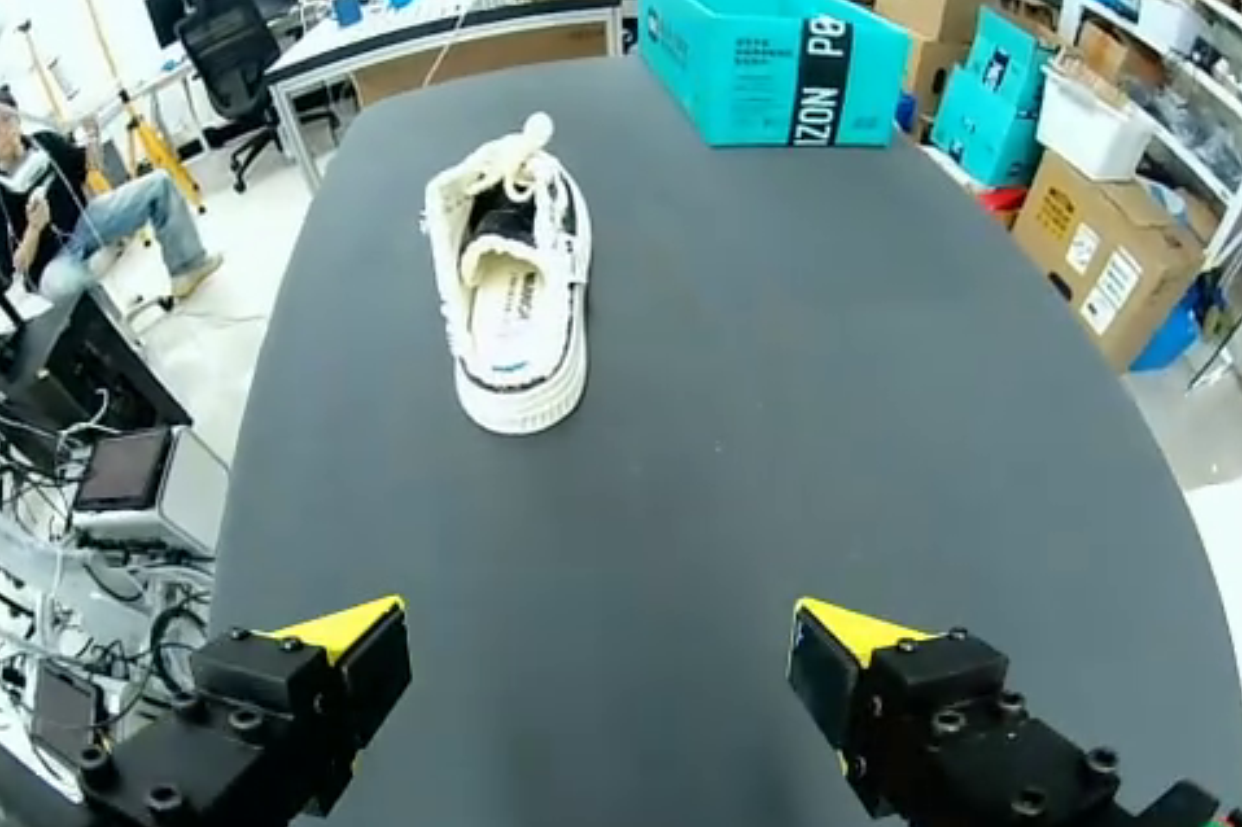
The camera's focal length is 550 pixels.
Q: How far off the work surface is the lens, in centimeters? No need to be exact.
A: around 26 cm
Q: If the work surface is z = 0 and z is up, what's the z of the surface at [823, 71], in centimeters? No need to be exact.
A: around 9 cm
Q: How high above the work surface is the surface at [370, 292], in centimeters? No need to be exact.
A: around 0 cm
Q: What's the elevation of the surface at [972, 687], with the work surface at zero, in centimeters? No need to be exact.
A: around 19 cm
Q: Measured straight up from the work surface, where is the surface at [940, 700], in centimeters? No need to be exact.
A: around 19 cm
